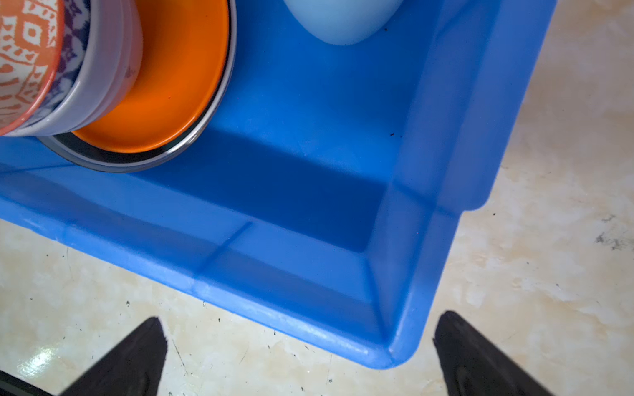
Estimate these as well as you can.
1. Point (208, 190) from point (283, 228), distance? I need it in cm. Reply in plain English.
Straight-line distance, point (208, 190) to point (283, 228): 7.0 cm.
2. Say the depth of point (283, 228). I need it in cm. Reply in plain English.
Point (283, 228) lies at roughly 23.1 cm from the camera.
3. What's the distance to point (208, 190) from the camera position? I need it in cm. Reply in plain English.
From the lens, point (208, 190) is about 23.2 cm away.
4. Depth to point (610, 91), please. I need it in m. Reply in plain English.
Point (610, 91) sits 0.196 m from the camera.
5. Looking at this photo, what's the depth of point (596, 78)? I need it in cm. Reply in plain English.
The estimated depth of point (596, 78) from the camera is 19.5 cm.
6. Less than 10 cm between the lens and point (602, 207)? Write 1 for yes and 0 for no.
0
